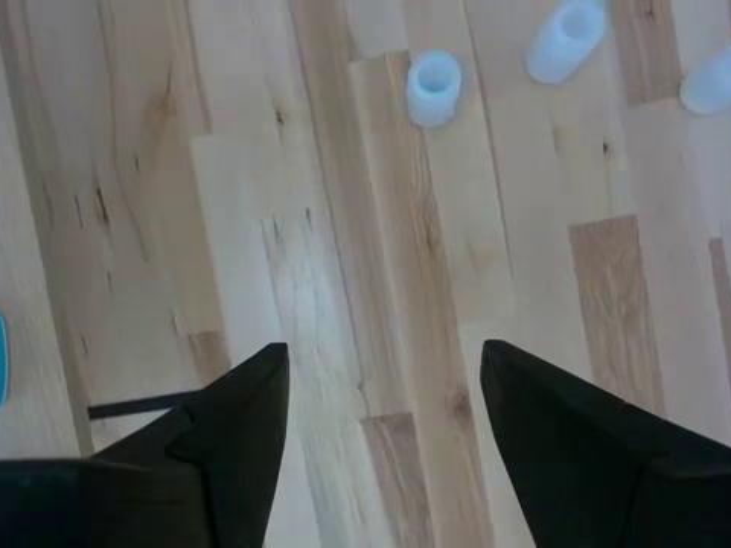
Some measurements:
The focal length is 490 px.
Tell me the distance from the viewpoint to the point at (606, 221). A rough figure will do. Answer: Around 14 inches.
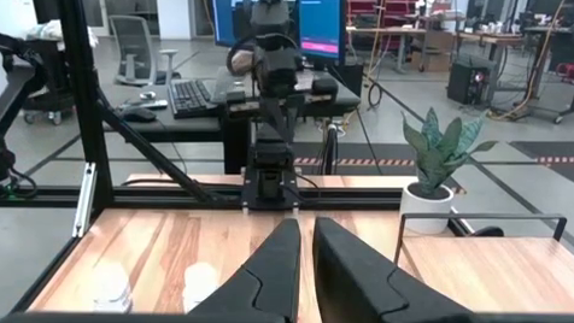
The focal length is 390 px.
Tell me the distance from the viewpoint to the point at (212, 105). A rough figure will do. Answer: Around 59 inches.
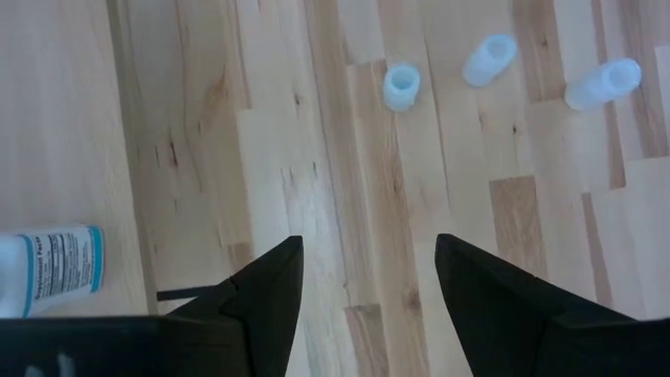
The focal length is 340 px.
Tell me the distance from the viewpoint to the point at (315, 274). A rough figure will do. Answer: Around 15 inches.
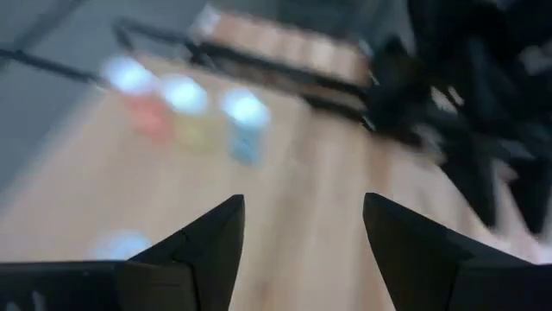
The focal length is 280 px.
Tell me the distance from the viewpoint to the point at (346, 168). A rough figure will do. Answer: Around 17 inches.
